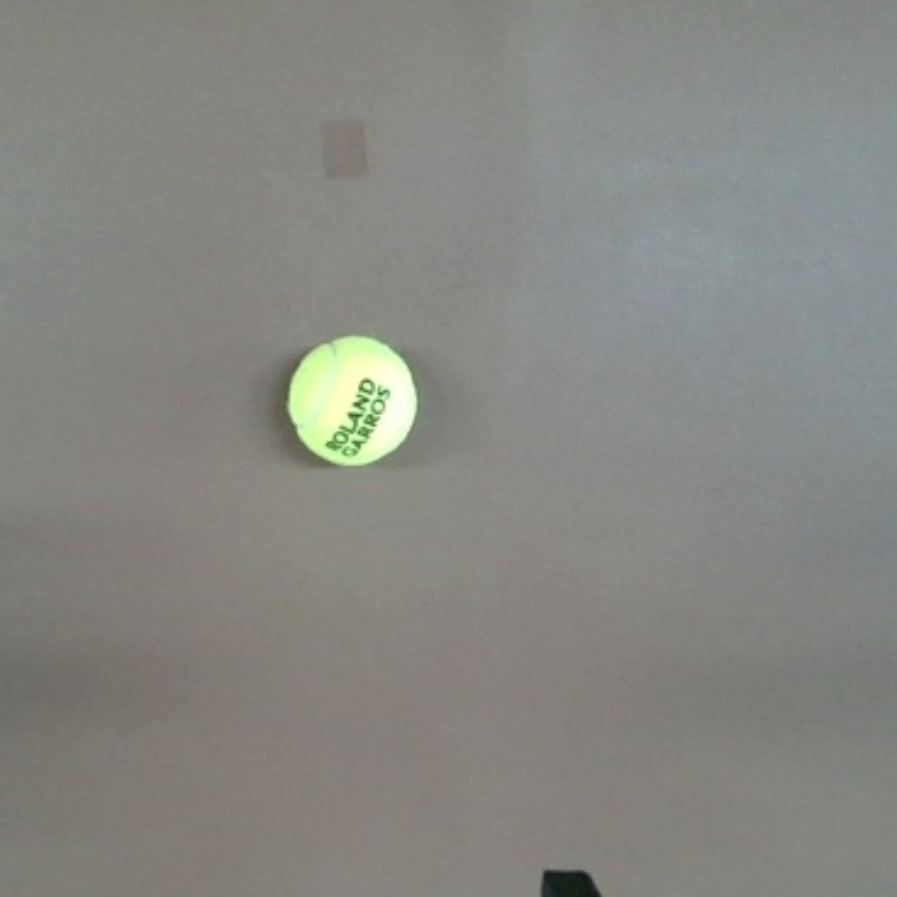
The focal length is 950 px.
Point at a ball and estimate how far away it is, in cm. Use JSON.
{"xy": [352, 403], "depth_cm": 48.3}
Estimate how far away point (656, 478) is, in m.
0.555
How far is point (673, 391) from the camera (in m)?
0.546
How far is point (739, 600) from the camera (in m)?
0.570
